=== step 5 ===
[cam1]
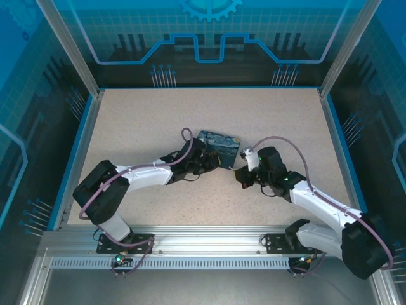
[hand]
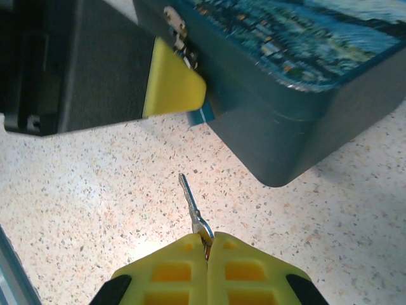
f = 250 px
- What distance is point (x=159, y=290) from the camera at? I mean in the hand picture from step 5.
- 5.9 cm.
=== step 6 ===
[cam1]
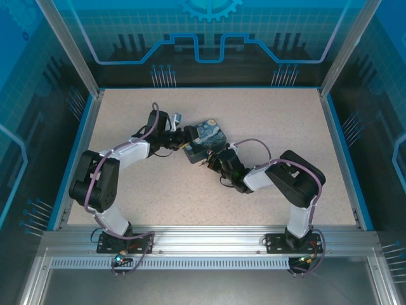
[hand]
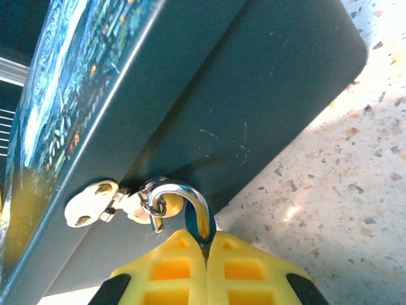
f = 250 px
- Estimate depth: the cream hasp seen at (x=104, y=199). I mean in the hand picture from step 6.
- 7.0 cm.
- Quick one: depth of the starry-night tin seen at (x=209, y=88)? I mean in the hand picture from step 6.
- 6.3 cm.
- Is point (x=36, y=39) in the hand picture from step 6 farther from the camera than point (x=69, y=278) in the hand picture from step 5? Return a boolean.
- True
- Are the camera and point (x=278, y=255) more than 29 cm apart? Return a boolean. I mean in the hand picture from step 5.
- False
